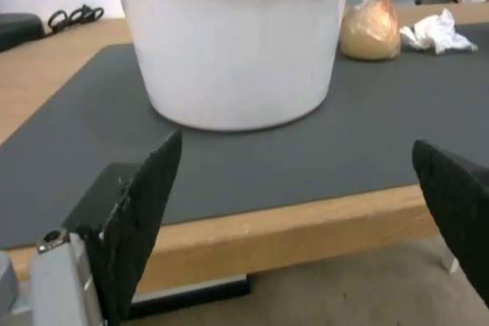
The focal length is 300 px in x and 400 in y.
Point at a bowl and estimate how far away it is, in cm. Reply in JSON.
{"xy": [236, 43], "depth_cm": 21.0}
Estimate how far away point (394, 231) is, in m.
0.200
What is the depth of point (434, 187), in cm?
11.2
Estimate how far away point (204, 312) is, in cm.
104.4
